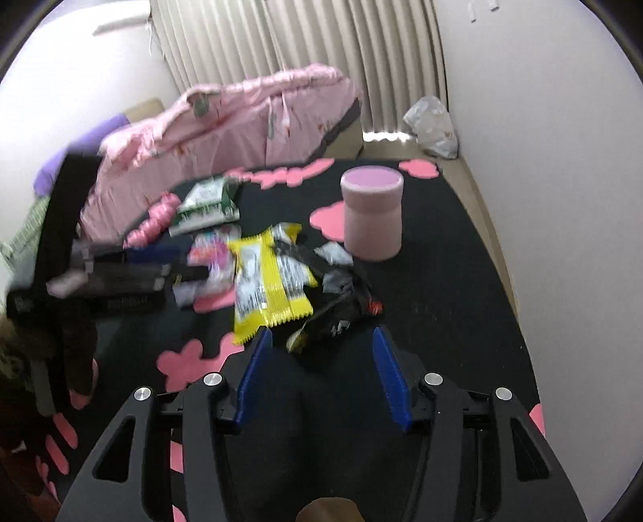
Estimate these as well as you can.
### If I'm looking through this camera, how far away is the surface at (271, 263)?
a: 0.186 m b: 0.294 m
a

### In the actual world, the surface at (215, 333) is how far from the surface at (271, 263)?
a: 0.036 m b: 0.069 m
b

### Estimate depth: the surface at (469, 313).
a: 0.152 m b: 0.073 m
a

### distance camera the surface at (125, 382)
a: 0.138 m b: 0.038 m c: 0.263 m d: 0.073 m
a

### How far off is the surface at (370, 290) from whoever took this picture?
a: 0.176 m b: 0.247 m c: 0.125 m d: 0.089 m
a

### how far away is the surface at (282, 245) from the camera in this shot
a: 0.350 m b: 0.201 m
b

### Which is farther from the spot the photo was taken from, the surface at (215, 333) or the surface at (341, 397)?
a: the surface at (341, 397) b: the surface at (215, 333)
b

